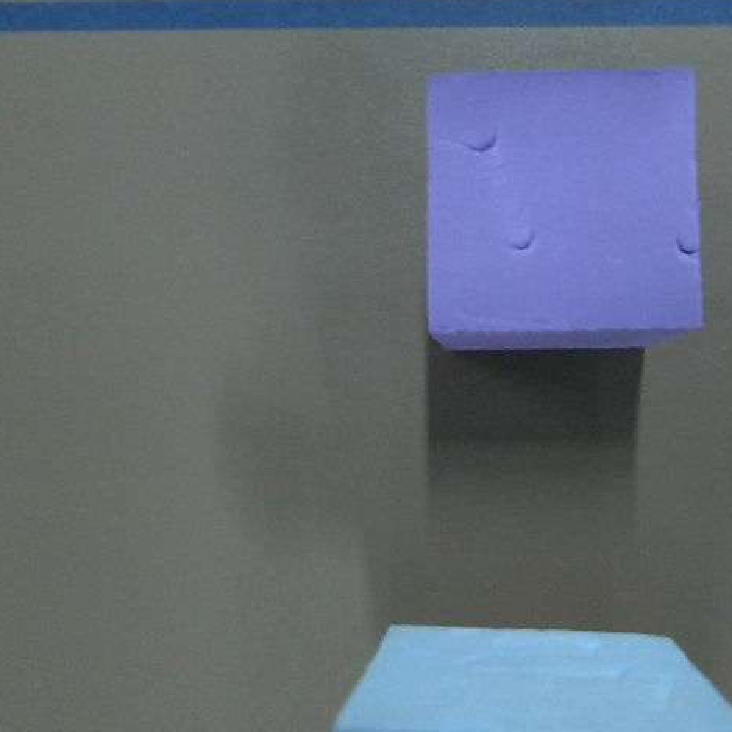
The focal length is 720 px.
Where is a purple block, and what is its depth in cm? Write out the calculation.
Location: (565, 202)
Edges: (428, 212), (698, 207)
Span in the image = √((698 − 428)² + (212 − 207)²) = 270 px
Real span ≈ 6.0 cm
Depth = focal length × real span / span in the image = 720 × 6.0 / 270 = 16.0 cm
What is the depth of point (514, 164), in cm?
16.2
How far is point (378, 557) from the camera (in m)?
0.219
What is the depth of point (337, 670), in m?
0.217
